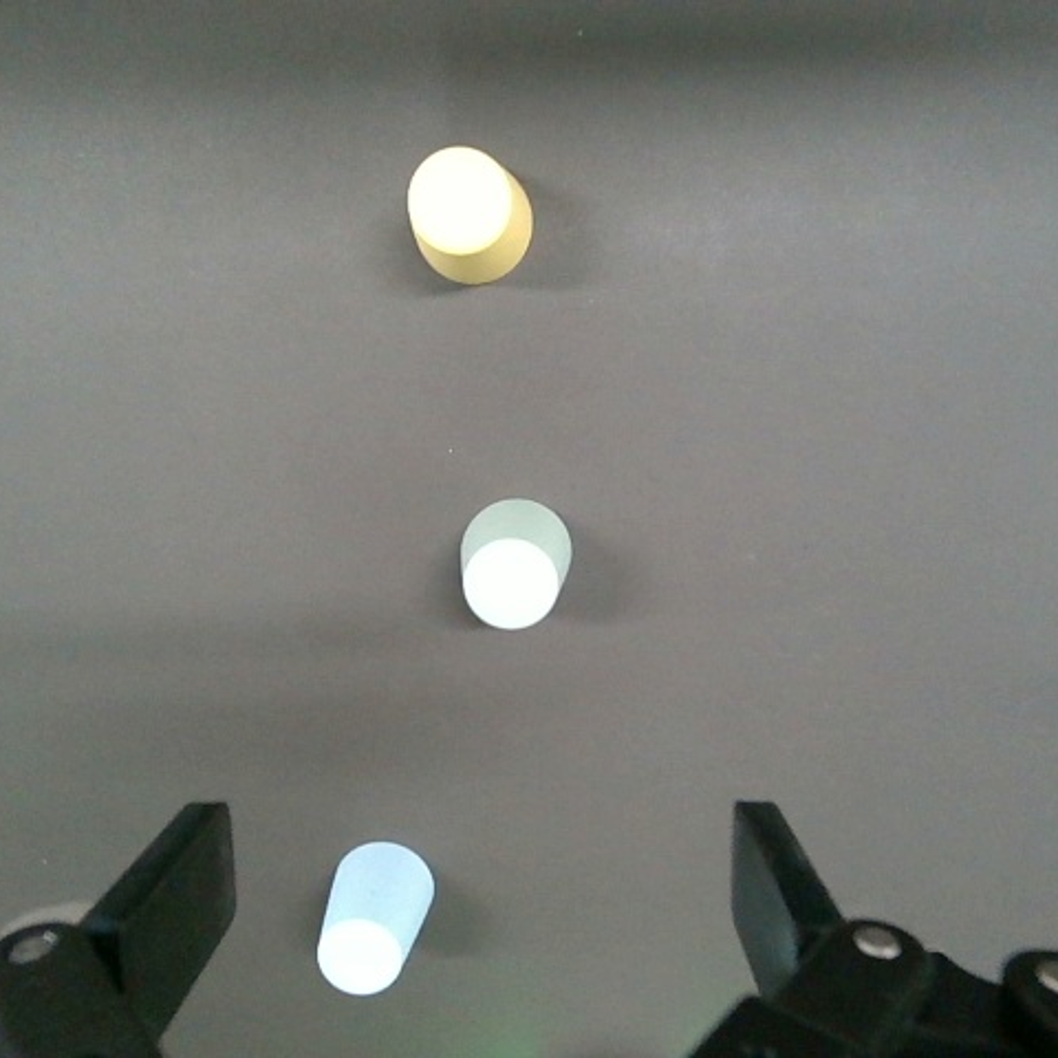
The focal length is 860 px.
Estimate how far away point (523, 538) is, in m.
0.51
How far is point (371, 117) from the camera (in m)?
0.54
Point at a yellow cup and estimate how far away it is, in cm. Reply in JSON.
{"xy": [470, 217], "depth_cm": 46.7}
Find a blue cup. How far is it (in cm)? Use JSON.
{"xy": [378, 920], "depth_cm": 56.9}
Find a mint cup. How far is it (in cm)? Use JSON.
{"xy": [516, 567], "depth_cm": 49.0}
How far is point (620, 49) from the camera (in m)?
0.52
